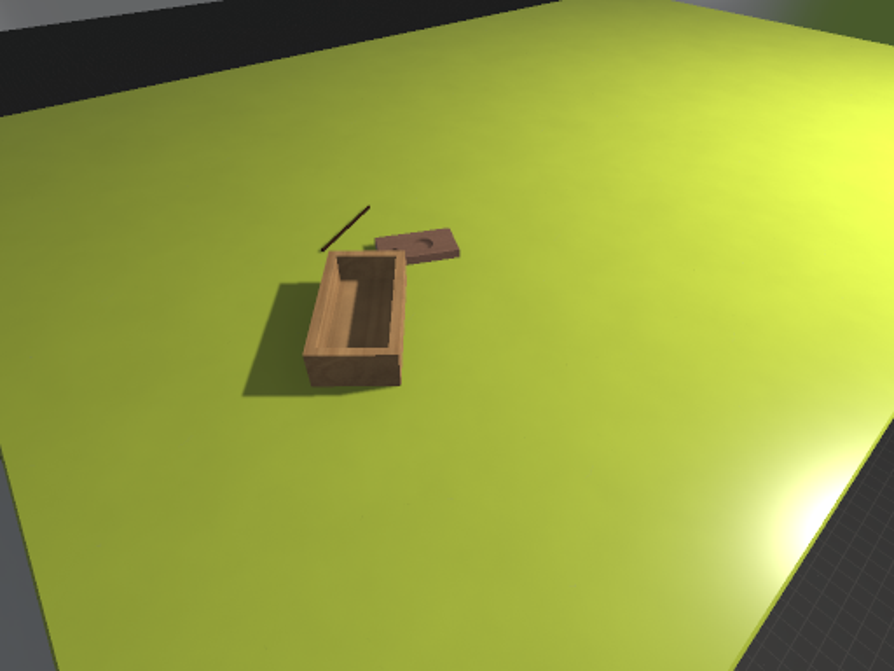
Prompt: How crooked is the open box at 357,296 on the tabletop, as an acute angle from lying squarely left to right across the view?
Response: 89°

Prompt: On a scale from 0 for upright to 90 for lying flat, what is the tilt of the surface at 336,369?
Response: 0°

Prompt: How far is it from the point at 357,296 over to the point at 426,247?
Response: 9 centimeters

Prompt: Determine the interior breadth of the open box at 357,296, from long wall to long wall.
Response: 5 centimeters

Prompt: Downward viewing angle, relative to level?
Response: 45°

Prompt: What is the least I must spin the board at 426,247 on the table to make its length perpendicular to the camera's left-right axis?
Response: 74°

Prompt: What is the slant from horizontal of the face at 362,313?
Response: 0°

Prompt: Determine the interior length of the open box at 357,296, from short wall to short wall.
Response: 10 centimeters

